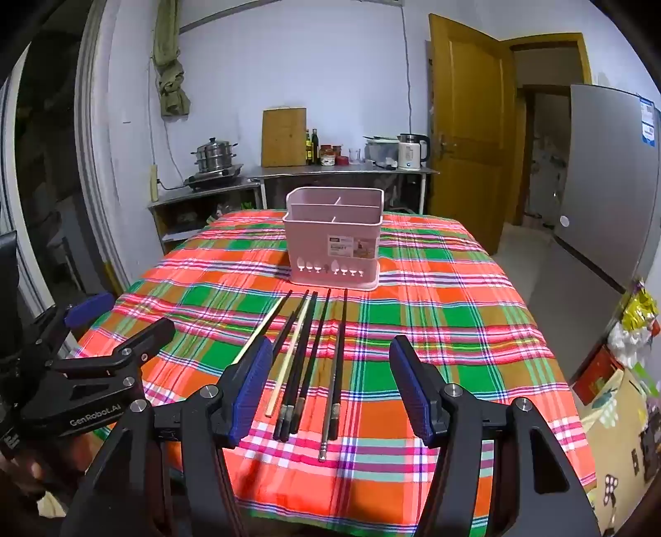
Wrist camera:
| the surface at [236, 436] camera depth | 6.6 cm |
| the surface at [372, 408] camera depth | 22.4 cm |
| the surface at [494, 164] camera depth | 153.7 cm |
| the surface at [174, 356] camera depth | 27.8 cm |
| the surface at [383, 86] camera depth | 148.3 cm |
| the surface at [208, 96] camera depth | 135.3 cm |
